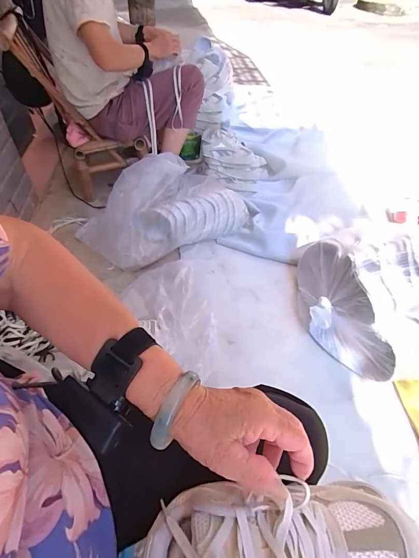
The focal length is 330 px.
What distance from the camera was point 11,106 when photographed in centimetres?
141.2

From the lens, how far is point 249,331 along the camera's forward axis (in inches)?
36.99

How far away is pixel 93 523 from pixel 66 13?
1187 millimetres

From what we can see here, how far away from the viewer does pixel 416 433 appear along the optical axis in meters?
0.783

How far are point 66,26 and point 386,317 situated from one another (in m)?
1.202

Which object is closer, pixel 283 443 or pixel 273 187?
pixel 283 443

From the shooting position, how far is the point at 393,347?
82.8cm

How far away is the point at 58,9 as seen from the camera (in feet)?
2.979

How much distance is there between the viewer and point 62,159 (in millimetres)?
1384

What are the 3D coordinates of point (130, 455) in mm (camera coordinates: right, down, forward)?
(-101, 223, 416)

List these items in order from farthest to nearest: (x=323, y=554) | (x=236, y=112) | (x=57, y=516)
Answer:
(x=236, y=112) → (x=323, y=554) → (x=57, y=516)

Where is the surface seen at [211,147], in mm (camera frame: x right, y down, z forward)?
(6, -519, 1279)

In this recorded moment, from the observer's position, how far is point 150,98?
1.136 metres

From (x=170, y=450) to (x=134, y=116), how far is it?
1.120 metres

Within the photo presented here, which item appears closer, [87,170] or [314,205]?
[87,170]

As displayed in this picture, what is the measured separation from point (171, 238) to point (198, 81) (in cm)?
58.2

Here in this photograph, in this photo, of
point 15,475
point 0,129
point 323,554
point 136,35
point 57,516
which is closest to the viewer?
point 15,475

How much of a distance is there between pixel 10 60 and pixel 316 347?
4.501ft

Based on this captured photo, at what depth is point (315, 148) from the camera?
161.5 centimetres

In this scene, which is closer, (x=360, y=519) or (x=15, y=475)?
(x=15, y=475)

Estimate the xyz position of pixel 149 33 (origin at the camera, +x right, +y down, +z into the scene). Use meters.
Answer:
(-0.212, -0.870, 1.120)

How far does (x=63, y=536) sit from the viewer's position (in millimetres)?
235

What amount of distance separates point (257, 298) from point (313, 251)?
0.746 feet
